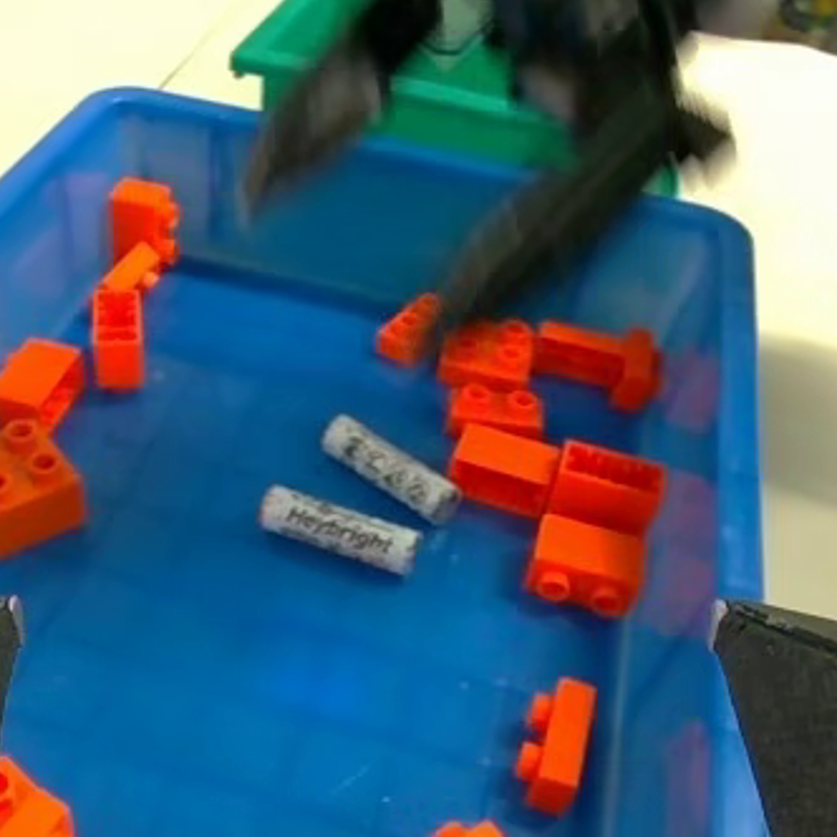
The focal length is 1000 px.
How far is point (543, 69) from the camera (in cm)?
23.5
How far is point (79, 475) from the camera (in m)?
0.307
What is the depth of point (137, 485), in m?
0.305
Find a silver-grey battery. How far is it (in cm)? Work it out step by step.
Location: (366, 540)
Edge pixels: (260, 504), (413, 555)
Span in the image = √((413 - 260)² + (555 - 504)²) = 161 px
Actual span ≈ 4.6 cm
Distance from the camera = focal length × actual span / span in the image = 1000 × 4.6 / 161 = 28.6 cm
